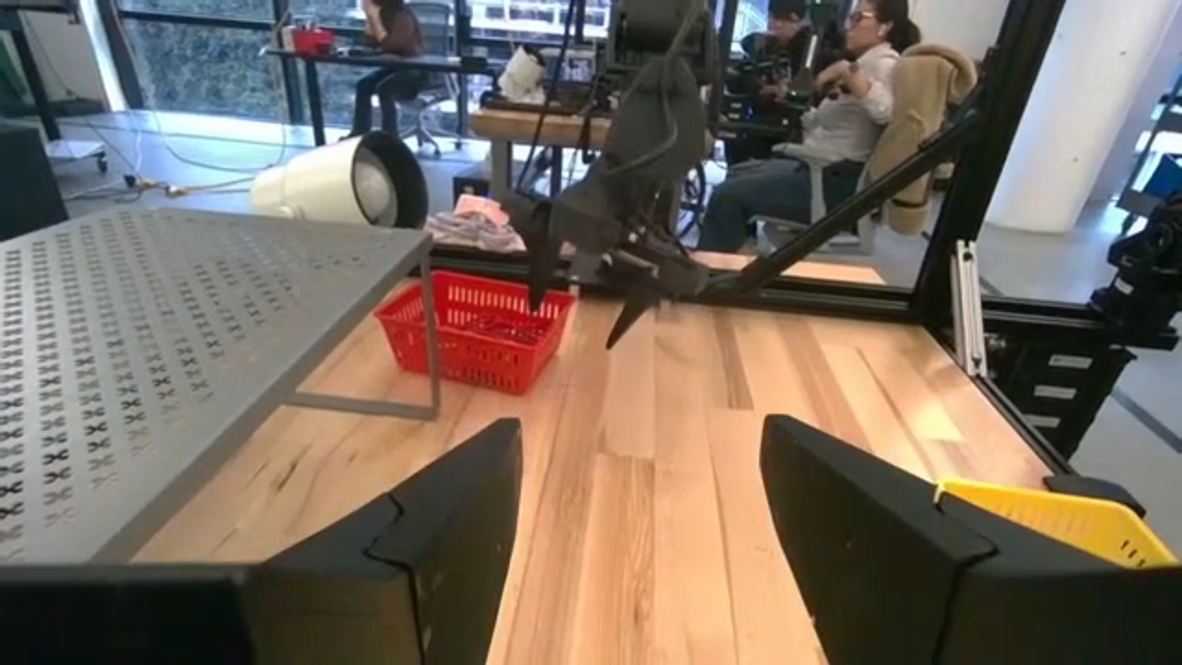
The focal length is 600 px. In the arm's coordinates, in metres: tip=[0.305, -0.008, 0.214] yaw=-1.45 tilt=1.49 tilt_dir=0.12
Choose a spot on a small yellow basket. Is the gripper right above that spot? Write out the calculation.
Small yellow basket: pixel (1094, 525)
Going straight down, the gripper lands: below the picture
Offset right in the picture ≈ 0.302 m
Offset up in the picture ≈ 0.186 m
Picture right, in the arm's axes = (cos(yaw), sin(yaw)) = (cos(-1.45), sin(-1.45)) = (0.121, -0.993)
Picture up, in the arm's axes = (-sin(yaw), cos(yaw)) = (0.993, 0.121)
Move = offset right · picture right + offset up · picture up = 0.302 · (0.121, -0.993) + 0.186 · (0.993, 0.121) = (0.221, -0.277) m
Target = tip + move = (0.305, -0.008) + (0.221, -0.277) = (0.526, -0.285) m
Distance to move = √(0.221² + (-0.277)²) = 0.354 m
Lined up (within 0.02 m)? 0.354 ≥ 0.02, so no
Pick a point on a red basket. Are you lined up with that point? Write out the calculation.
Red basket: pixel (499, 368)
Going straight down, the gripper lands: below the picture
Offset right in the picture ≈ -0.081 m
Offset up in the picture ≈ 0.358 m
Picture right, in the arm's axes = (cos(yaw), sin(yaw)) = (cos(-1.45), sin(-1.45)) = (0.121, -0.993)
Picture up, in the arm's axes = (-sin(yaw), cos(yaw)) = (0.993, 0.121)
Move = offset right · picture right + offset up · picture up = -0.081 · (0.121, -0.993) + 0.358 · (0.993, 0.121) = (0.346, 0.124) m
Target = tip + move = (0.305, -0.008) + (0.346, 0.124) = (0.651, 0.116) m
Distance to move = √(0.346² + 0.124²) = 0.368 m
Lined up (within 0.02 m)? 0.368 ≥ 0.02, so no
